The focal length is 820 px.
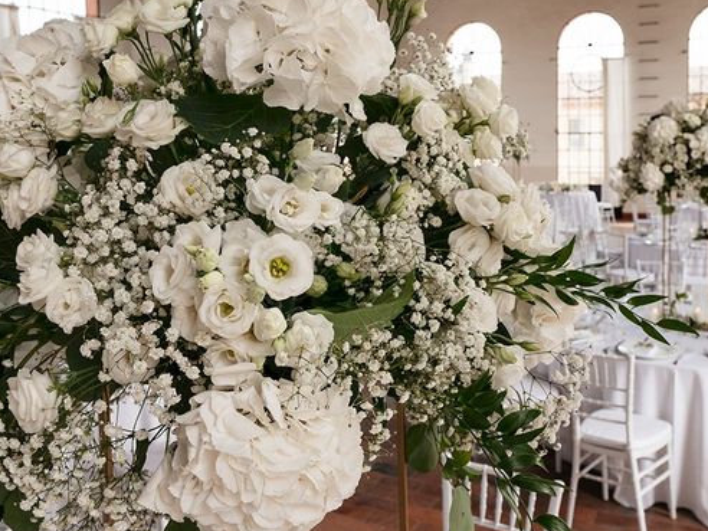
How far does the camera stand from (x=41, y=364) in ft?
3.10

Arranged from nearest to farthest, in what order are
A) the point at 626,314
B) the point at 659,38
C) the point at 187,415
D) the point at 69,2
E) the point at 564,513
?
the point at 187,415 < the point at 626,314 < the point at 564,513 < the point at 69,2 < the point at 659,38

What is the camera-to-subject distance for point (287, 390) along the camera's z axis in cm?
77

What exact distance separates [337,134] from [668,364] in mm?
3521

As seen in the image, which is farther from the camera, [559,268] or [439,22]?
[439,22]

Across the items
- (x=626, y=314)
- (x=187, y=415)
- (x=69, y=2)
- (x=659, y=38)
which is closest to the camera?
(x=187, y=415)

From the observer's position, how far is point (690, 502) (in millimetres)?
4152

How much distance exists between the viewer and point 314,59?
0.79 meters

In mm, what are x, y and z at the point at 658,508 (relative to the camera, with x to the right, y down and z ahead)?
(1570, 1255, 4218)

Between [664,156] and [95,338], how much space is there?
161 inches

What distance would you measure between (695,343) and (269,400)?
13.4ft

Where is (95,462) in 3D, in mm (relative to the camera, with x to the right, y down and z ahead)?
(-259, 198, 844)

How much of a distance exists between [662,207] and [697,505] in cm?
159

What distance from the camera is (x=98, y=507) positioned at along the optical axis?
0.84 metres

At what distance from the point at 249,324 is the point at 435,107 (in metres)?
0.35

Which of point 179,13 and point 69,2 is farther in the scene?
point 69,2

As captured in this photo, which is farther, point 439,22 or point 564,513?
point 439,22

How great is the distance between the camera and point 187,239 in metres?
0.78

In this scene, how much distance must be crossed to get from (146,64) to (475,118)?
40 centimetres

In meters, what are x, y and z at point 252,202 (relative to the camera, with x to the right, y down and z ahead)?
(-0.10, -0.06, 0.81)

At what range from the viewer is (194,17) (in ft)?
2.98

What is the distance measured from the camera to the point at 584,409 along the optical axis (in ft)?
14.3

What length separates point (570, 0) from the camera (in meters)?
16.5
